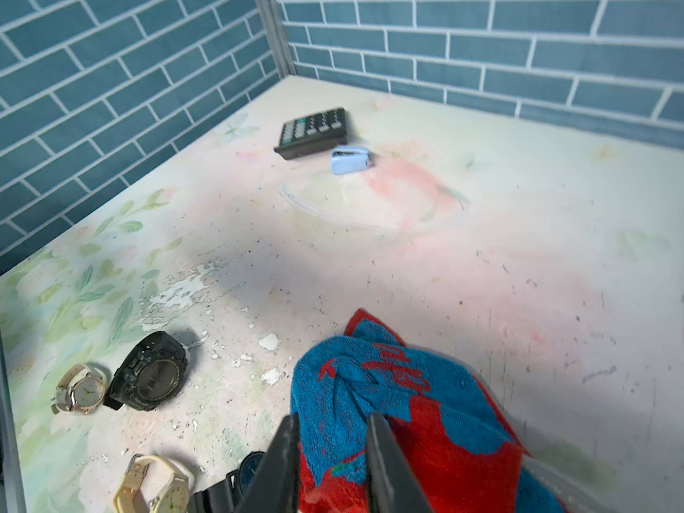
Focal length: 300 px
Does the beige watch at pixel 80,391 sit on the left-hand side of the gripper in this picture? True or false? true
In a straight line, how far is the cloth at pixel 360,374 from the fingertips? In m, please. 0.158 m
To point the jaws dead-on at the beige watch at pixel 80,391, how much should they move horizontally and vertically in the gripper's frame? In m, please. left: 0.256 m, down: 0.175 m
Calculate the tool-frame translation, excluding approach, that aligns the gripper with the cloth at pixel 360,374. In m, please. right: 0.028 m, down: 0.104 m
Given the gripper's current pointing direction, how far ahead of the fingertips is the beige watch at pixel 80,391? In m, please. 0.158 m
